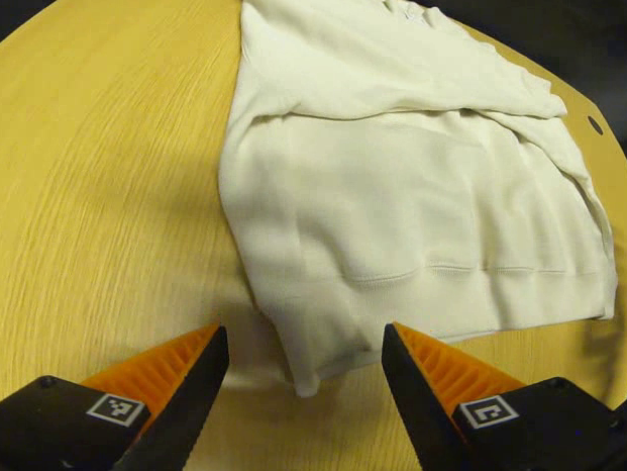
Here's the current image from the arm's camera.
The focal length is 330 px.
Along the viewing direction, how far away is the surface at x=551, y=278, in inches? I'd say 8.2 in.
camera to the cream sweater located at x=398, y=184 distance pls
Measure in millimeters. I'd estimate 195 mm.
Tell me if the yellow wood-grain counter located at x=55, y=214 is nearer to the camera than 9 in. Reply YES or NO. YES
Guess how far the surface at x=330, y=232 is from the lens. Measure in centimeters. About 17.5 cm from the camera.
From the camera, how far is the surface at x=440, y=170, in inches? Maybe 8.2 in.
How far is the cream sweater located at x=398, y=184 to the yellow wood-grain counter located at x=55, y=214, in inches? 8.3 in
